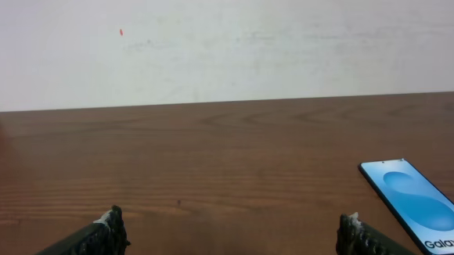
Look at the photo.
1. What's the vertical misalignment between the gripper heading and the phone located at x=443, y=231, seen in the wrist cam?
Down: 5.4 inches.
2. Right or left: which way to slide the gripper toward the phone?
Right.
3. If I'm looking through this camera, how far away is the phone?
10.8 inches.
